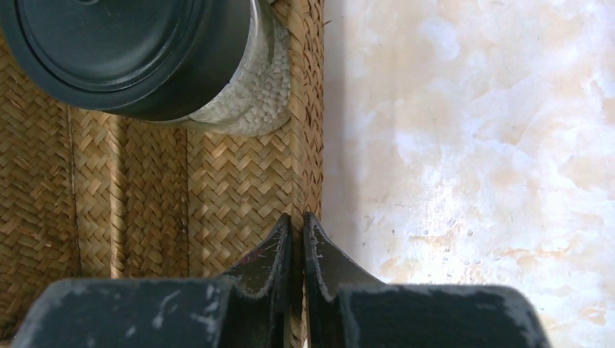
1. Tell which is farther away: the spot at <72, 254> or the spot at <364, 30>.
spot at <72, 254>
2. Quick one: depth of the spot at <6, 214> (centimetres)? Number only.
17.2
3. The spot at <320, 156> is how far from the camera (centimetres)? Number only.
17.1
4. Please verify whether the lens is less than 10 cm from the spot at <19, 299>.
No.
5. i need the depth for the spot at <533, 58>
Use centimetres. Number only.
15.8
6. What distance separates the spot at <370, 268> from the camera (centimetres)? Number only.
18.0
